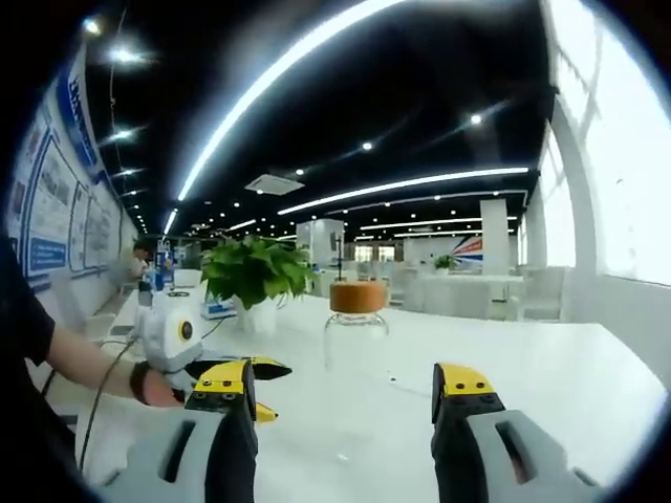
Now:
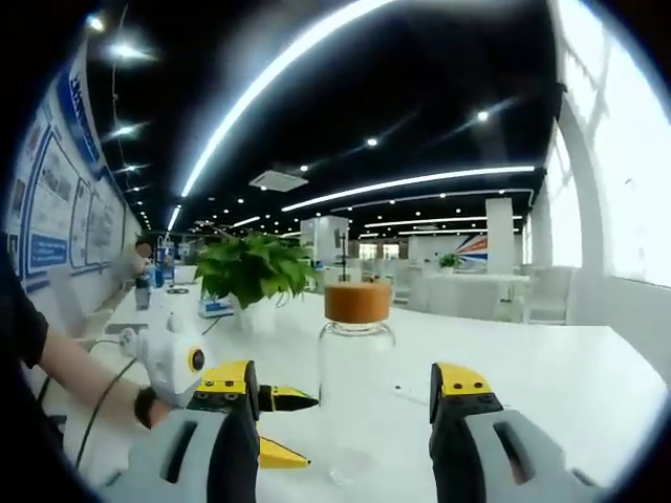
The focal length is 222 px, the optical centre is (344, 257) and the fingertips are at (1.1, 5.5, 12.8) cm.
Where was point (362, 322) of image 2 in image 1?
[362, 312]
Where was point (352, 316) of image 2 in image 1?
[354, 307]
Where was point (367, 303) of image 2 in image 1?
[366, 295]
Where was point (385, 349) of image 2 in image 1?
[379, 337]
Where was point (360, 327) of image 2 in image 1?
[359, 316]
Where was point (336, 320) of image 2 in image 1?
[339, 311]
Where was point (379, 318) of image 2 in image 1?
[376, 308]
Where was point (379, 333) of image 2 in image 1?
[374, 323]
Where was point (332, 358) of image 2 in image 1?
[335, 347]
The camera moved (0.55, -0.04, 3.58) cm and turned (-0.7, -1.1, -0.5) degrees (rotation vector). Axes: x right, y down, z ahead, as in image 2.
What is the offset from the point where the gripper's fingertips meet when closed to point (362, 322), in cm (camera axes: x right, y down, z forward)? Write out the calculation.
In image 1: (362, 312)
Lens distortion: small
Corrected for the turn = (362, 312) rotated by (0.7, 1.1, 0.5) degrees = (366, 309)
Shift in y = 309 - 322 = -13 px
Pixels from centre = 309 - 257 = 52 px
Depth = (focal length * move down - pixels from centre * move ahead) / shift = (222 * (-0.04) - 52 * 3.58) / (-13) = (-8.88 - 186.16) / (-13) = -195.04 / (-13) = 15.0 cm
Right of the camera = (x - centre x) * depth / focal length = (362 - 344) * 15.0 / 222 = 1.2 cm
Down from the camera = (y - centre y) * depth / focal length = (322 - 257) * 15.0 / 222 = 4.4 cm
Offset = (right, down, depth) - fingertips = (1.2, 4.4, 15.0) - (1.1, 5.5, 12.8) = (0.1, -1.1, 2.2) cm
Is that point where the fingertips would close? no
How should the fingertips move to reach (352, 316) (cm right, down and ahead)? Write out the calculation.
In image 1: (354, 307)
Lens distortion: small
Corrected for the turn = (354, 307) rotated by (0.7, 1.1, 0.5) degrees = (358, 304)
Shift in y = 304 - 316 = -12 px
Pixels from centre = 304 - 257 = 47 px
Depth = (focal length * move down - pixels from centre * move ahead) / shift = (222 * (-0.04) - 47 * 3.58) / (-12) = (-8.88 - 168.26) / (-12) = -177.14 / (-12) = 14.8 cm
Right of the camera ~ 0.6 cm
Down from the camera ~ 4.1 cm
Offset = (right, down, depth) - fingertips = (0.6, 4.1, 14.8) - (1.1, 5.5, 12.8) = (-0.5, -1.4, 2.0) cm
Is that point where the fingertips would close? no
